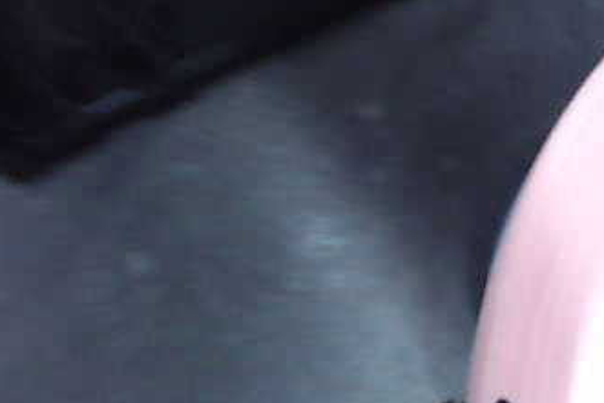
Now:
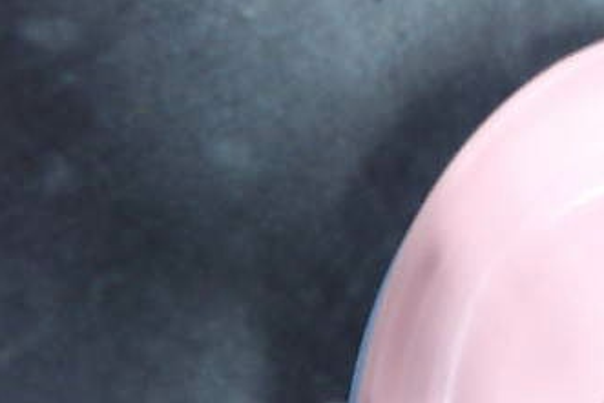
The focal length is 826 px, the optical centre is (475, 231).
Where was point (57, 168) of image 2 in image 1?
[375, 172]
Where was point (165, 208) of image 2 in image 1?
[419, 188]
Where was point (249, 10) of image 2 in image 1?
[454, 90]
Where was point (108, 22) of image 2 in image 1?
[393, 104]
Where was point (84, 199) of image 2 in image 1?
[387, 185]
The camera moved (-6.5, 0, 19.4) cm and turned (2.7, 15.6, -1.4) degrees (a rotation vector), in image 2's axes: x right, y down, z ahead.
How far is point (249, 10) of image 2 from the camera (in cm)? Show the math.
Same point in image 1: (454, 90)
Lens distortion: small
Without the rotation = (454, 90) rotated by (-2.7, -15.6, 1.4) degrees = (226, 121)
Disparity in y = 121 − 10 = 111 px
Pixels from centre = 121 − 231 = -110 px
Depth = (focal length × move down − pixels from centre × move ahead) ÷ disparity = (826 × 0 − (-110) × 19.4) ÷ 111 = (0 − (-2134)) ÷ 111 = 2134 ÷ 111 = 19.2 cm
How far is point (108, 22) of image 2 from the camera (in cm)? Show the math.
Same point in image 1: (393, 104)
Lens distortion: small
Without the rotation = (393, 104) rotated by (-2.7, -15.6, 1.4) degrees = (158, 132)
Disparity in y = 132 − 22 = 110 px
Pixels from centre = 132 − 231 = -99 px
Depth = (focal length × move down − pixels from centre × move ahead) ÷ disparity = (826 × 0 − (-99) × 19.4) ÷ 110 = (0 − (-1920.6)) ÷ 110 = 1920.6 ÷ 110 = 17.5 cm
